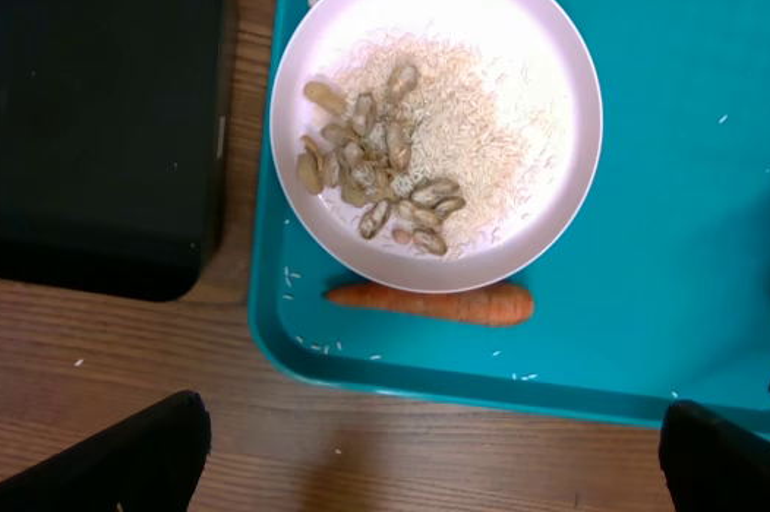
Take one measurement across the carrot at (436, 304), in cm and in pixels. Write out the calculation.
Actual size ≈ 12.2 cm
Opposite edges: (335, 303), (533, 305)
Apparent size = √((533 - 335)² + (305 - 303)²) = 198 px
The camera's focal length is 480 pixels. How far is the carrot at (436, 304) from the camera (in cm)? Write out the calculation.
Distance from the camera = focal length × actual size / apparent size = 480 × 12.2 / 198 = 29.6 cm
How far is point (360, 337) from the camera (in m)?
0.313
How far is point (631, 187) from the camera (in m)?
0.300
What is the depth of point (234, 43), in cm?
26.7
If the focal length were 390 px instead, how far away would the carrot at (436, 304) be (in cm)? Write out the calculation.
Distance from the camera = focal length × actual size / apparent size = 390 × 12.2 / 198 = 24.0 cm
